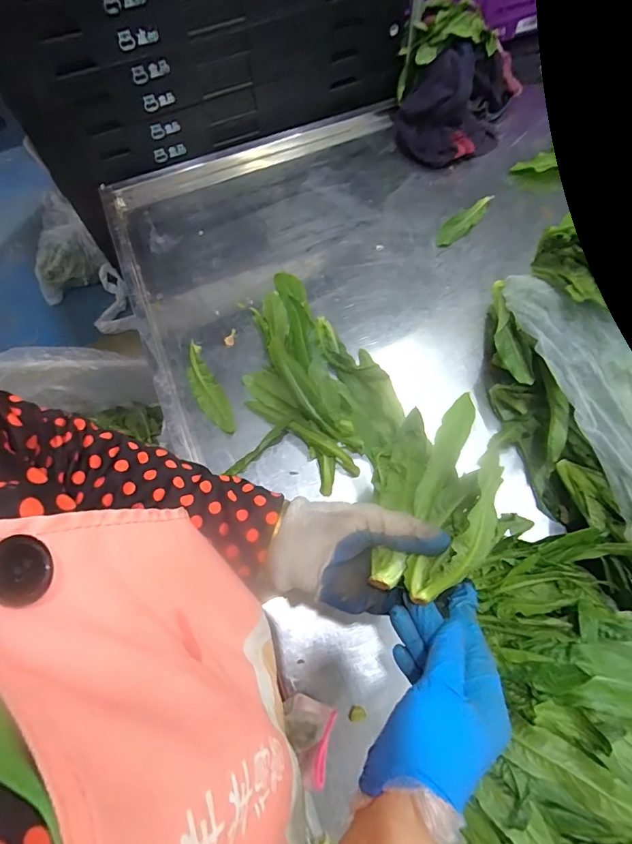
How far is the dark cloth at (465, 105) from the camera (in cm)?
73.2
